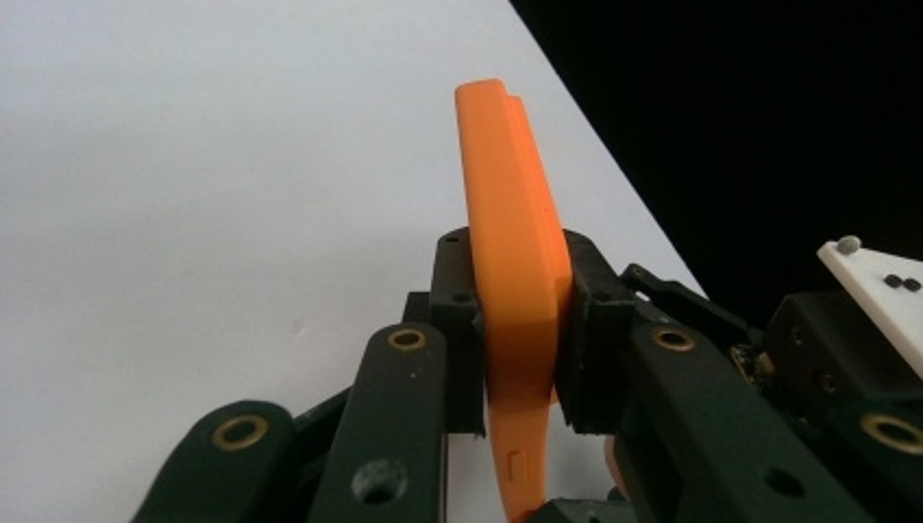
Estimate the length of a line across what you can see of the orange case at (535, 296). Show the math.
Real size ~ 1.6 cm
Opposite edges: (480, 302), (569, 293)
Apparent size = sqrt((569 - 480)**2 + (302 - 293)**2) = 89 px
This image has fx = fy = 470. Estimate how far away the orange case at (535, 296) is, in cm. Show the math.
Distance from the camera = focal length * real size / apparent size = 470 * 1.6 / 89 = 8.4 cm
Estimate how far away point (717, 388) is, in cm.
6.1
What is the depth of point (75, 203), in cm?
17.9
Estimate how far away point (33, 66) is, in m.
0.19
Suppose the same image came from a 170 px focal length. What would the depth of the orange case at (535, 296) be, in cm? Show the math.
Distance from the camera = focal length * real size / apparent size = 170 * 1.6 / 89 = 3.1 cm
